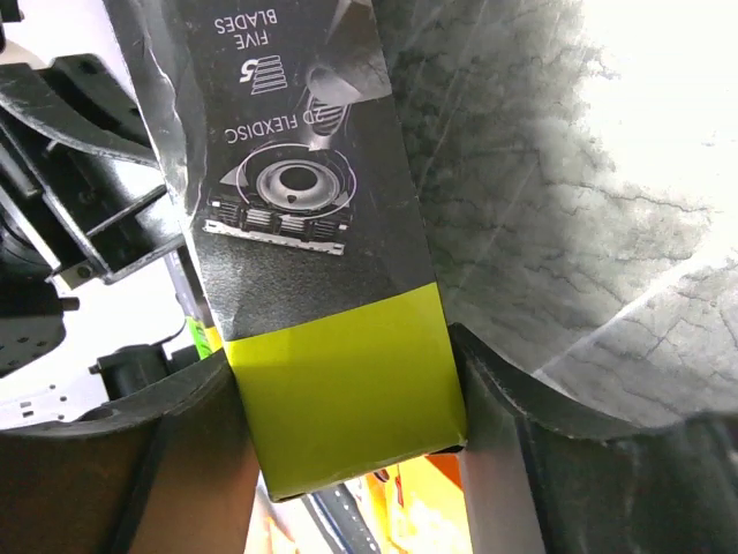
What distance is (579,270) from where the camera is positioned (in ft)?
0.389

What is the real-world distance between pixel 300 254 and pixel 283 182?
1.7cm

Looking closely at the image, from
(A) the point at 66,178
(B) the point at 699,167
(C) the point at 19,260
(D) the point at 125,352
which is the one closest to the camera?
(B) the point at 699,167

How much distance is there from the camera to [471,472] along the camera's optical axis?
0.348 feet

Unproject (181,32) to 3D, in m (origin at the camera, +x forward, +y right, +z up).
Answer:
(0.098, -0.043, 0.053)

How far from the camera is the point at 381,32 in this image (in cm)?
15.3

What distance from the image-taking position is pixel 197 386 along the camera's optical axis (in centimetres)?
9.0

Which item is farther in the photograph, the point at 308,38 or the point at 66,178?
the point at 66,178

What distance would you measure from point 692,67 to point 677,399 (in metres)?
0.074

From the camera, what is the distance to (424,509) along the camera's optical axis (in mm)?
191

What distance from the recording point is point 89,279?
0.205 meters

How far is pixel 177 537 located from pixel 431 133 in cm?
12.7

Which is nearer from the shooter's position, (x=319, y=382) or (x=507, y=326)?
(x=319, y=382)

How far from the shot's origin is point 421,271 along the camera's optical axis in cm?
10.8

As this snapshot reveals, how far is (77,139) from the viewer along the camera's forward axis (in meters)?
0.181

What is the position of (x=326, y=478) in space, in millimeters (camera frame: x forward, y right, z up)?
(108, -12, -49)
